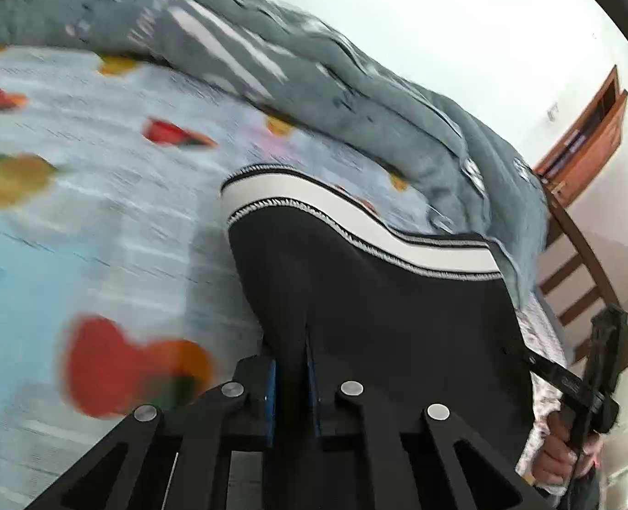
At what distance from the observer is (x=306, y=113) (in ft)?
1.19

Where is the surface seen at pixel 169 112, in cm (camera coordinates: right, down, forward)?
(-16.0, -16.5, 26.2)

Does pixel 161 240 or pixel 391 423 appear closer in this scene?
pixel 391 423

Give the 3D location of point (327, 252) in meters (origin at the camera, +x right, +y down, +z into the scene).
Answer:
(0.008, -0.001, 0.162)

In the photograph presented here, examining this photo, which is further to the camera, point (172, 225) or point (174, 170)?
point (174, 170)

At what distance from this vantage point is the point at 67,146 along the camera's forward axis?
153 millimetres

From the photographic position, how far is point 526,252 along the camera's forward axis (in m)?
0.54

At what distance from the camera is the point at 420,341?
188 mm

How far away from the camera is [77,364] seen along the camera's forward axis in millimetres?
89

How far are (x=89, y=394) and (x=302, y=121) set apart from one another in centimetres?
40.7

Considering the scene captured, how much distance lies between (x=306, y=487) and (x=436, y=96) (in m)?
0.81

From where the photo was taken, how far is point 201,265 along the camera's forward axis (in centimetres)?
17.1

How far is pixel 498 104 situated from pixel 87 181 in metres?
1.07

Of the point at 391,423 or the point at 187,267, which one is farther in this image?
the point at 187,267

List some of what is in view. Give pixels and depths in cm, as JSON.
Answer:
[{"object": "black pants", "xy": [386, 311], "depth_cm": 18.0}, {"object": "bed", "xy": [64, 228], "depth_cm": 12.2}, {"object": "grey quilt", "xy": [340, 81], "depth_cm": 35.8}]

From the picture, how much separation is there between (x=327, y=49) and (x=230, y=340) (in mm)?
392

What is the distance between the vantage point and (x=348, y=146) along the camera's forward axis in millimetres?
452

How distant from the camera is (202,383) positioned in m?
0.12
